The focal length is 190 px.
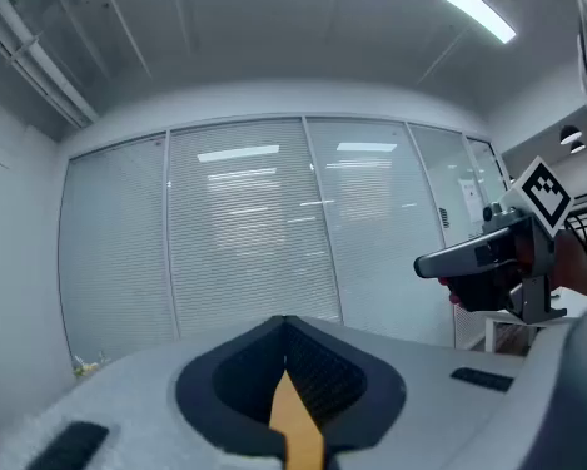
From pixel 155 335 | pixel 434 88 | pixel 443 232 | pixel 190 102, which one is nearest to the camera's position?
pixel 155 335

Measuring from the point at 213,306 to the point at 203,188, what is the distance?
0.796m

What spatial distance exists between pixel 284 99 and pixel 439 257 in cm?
170.7

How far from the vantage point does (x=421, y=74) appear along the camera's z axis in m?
1.839

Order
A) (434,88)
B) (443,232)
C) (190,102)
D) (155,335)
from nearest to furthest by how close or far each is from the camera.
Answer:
1. (155,335)
2. (190,102)
3. (443,232)
4. (434,88)

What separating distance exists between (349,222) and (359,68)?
182.3 centimetres

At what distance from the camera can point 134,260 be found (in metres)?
1.044

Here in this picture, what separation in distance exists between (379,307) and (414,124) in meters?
1.820

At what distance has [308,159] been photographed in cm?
136.1

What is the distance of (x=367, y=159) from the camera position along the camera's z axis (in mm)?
1444

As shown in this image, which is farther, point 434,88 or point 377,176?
point 434,88

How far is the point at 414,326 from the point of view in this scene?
4.281 ft

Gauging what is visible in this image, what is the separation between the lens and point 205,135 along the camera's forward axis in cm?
126.3

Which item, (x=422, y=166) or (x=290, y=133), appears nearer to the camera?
(x=290, y=133)

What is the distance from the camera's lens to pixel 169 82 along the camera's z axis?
1.246 metres

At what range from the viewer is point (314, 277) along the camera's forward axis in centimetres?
124.1

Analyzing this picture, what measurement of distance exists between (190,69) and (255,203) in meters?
1.567

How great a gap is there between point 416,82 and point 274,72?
184.8 centimetres

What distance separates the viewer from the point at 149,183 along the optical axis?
113.2 centimetres

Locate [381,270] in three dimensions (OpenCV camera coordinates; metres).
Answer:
(0.641, 0.260, 1.319)

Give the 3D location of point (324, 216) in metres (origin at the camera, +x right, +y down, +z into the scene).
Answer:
(0.219, -0.130, 1.307)

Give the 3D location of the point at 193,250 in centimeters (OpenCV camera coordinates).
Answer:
(-65.1, 10.4, 113.7)

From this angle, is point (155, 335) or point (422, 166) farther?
point (422, 166)
